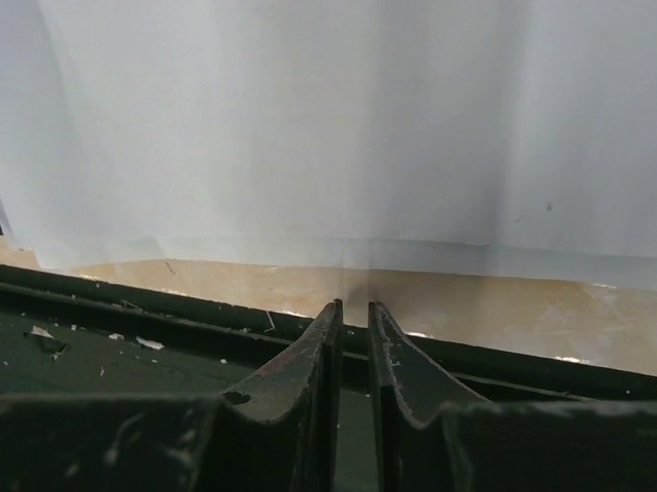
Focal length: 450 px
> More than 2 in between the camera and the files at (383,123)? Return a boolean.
true
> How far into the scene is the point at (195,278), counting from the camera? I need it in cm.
17.2 cm
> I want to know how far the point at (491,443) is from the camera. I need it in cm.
3.1 cm
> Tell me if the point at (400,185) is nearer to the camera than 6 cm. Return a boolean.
false
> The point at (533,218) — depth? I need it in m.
0.117 m
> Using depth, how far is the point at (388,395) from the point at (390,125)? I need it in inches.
2.9 in
